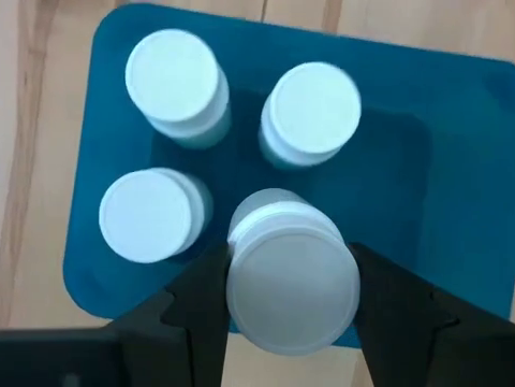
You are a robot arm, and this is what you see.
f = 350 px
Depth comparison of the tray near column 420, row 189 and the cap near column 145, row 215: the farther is the tray.
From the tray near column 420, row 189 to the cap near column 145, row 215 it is 6.3 inches.
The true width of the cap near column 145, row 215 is 1.4 inches.
